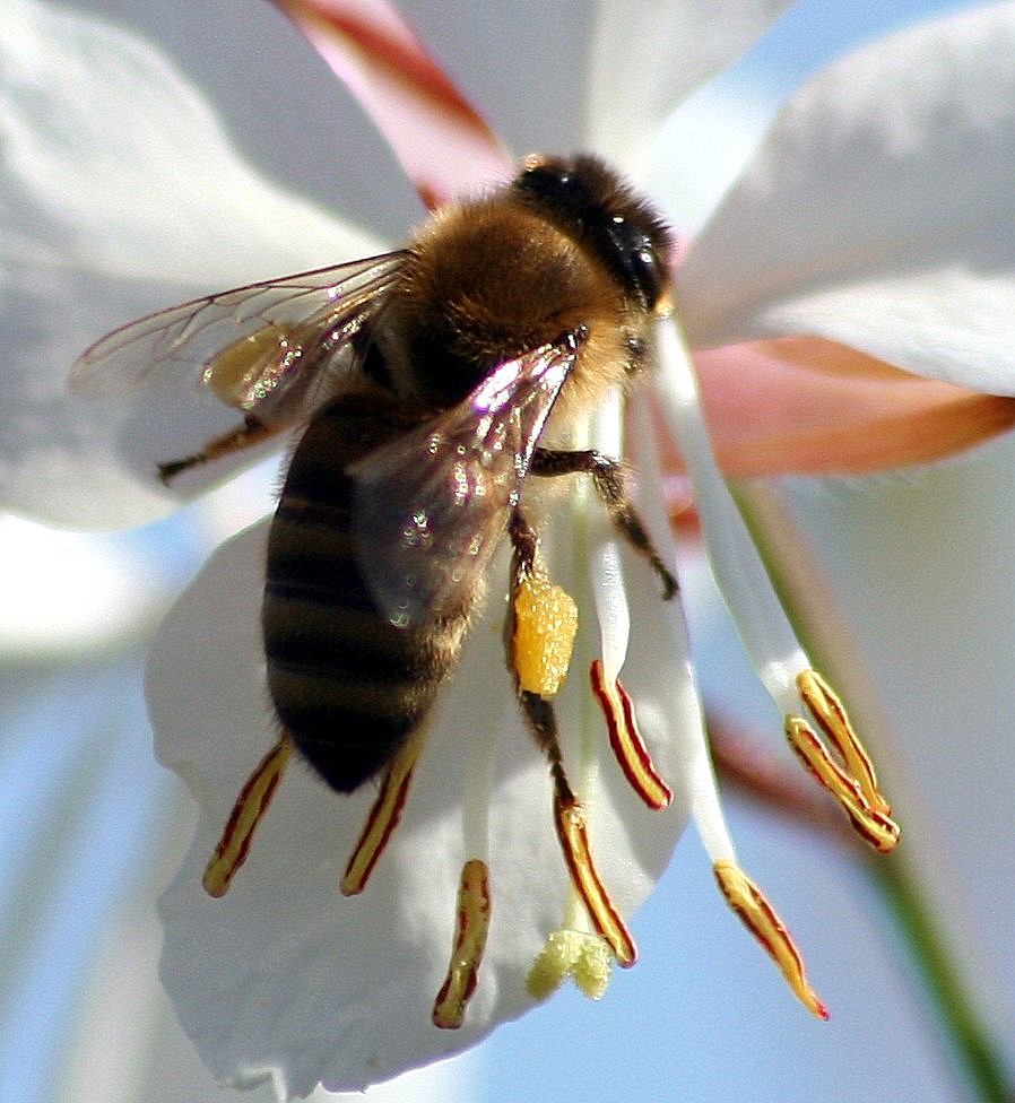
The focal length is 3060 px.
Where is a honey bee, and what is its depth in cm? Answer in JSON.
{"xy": [414, 432], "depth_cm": 5.5}
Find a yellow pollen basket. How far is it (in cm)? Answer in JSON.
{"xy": [543, 635], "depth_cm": 6.0}
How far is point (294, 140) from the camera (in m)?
0.06
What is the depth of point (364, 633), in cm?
5.5
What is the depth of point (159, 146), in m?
0.06
